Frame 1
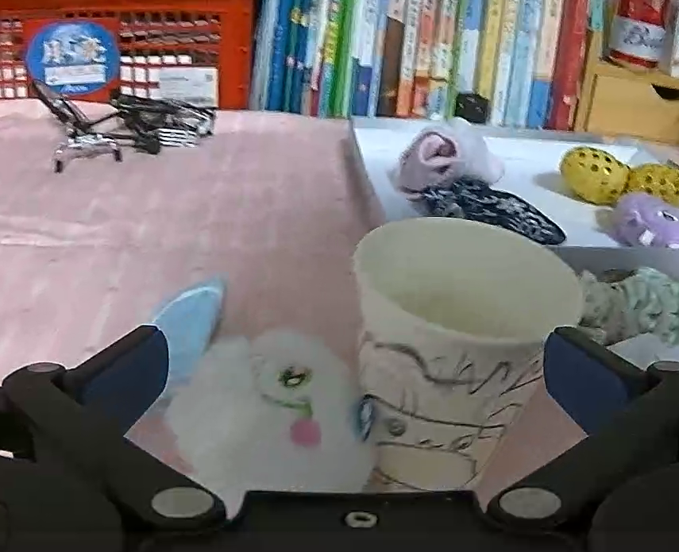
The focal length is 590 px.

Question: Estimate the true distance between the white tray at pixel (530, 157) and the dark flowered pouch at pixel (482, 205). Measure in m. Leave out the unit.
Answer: 0.192

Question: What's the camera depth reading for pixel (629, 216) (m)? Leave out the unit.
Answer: 0.379

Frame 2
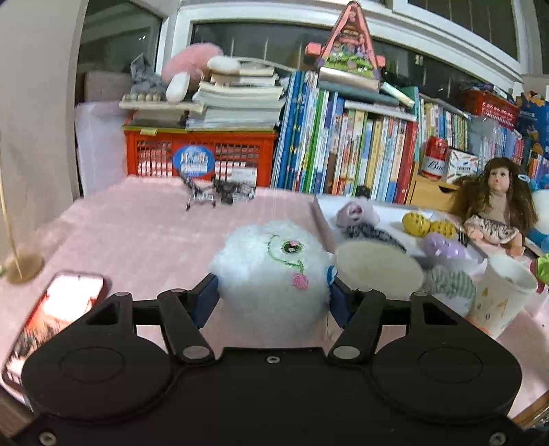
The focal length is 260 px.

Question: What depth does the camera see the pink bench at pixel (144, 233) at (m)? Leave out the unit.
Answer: 0.358

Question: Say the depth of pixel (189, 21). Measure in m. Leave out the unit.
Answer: 0.637

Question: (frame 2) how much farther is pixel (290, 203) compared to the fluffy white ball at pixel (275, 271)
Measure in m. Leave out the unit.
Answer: 0.412

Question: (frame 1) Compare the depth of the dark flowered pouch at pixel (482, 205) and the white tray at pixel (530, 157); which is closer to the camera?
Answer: dark flowered pouch

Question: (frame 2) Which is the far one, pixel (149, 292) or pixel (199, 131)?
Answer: pixel (199, 131)

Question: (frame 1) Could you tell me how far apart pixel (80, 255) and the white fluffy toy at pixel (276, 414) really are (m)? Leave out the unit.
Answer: 0.204

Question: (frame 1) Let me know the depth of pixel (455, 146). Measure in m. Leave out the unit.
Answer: 0.406

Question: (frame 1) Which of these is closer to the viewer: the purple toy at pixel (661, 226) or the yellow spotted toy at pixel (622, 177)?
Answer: purple toy

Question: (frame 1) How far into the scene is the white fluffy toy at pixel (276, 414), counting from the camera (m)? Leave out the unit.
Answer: 0.195

